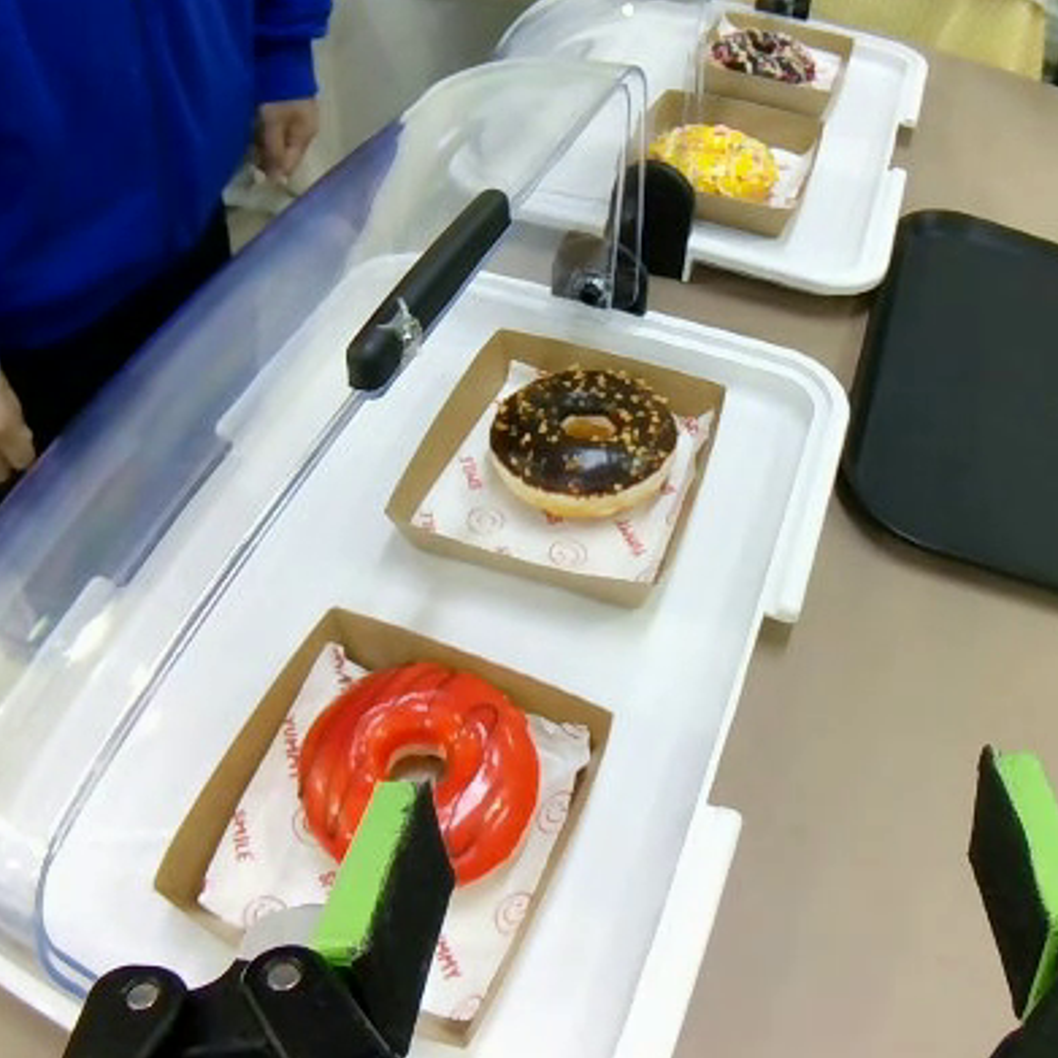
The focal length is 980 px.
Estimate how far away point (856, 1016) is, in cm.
33.5
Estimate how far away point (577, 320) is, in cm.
55.7
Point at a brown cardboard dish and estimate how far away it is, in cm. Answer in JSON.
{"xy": [372, 642], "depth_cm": 40.0}
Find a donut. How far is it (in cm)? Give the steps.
Pixel: (412, 710)
Opposite edges: (303, 745), (537, 791)
Size in the image = √((537 − 303)² + (791 − 745)²) = 238 px
Actual size ≈ 9.2 cm
Distance from the camera = focal length × actual size ÷ size in the image = 980 × 9.2 ÷ 238 = 37.9 cm
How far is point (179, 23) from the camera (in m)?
0.547
